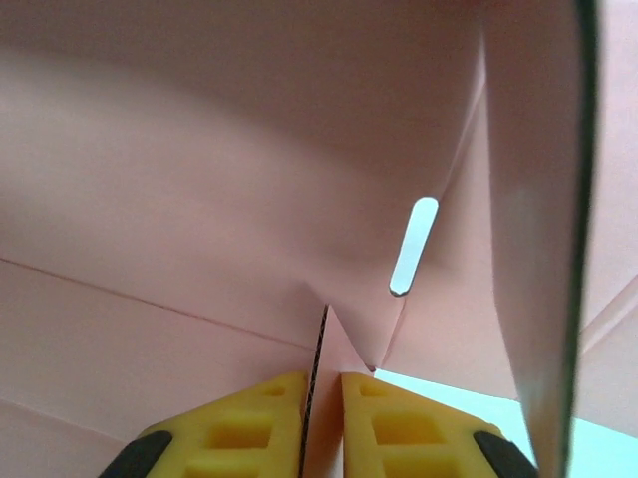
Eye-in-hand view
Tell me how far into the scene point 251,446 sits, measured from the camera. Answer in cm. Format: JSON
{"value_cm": 7.1}
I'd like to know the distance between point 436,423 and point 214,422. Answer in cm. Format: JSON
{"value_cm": 3.9}
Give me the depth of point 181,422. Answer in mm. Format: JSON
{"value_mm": 67}
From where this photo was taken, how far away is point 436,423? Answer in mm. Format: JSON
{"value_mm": 68}
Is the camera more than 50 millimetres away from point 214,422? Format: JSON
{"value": true}
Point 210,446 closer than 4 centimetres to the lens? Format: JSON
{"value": false}
